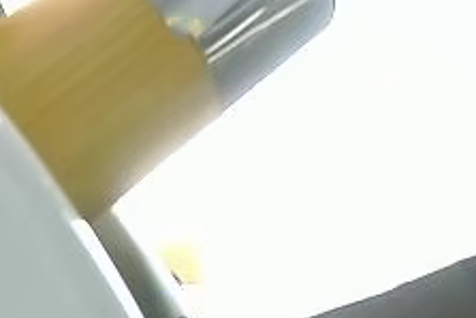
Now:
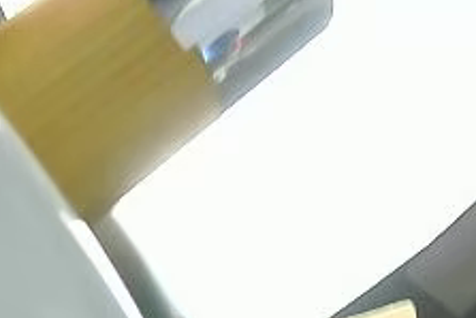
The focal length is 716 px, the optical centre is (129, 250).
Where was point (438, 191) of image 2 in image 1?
[401, 235]
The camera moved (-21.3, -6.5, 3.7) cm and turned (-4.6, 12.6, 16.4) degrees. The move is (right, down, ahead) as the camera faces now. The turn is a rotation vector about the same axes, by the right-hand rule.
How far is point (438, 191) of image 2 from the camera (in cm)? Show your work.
In image 1: (401, 235)
Lens distortion: too large to triangulate
Depth by eye ≈ 68.7 cm
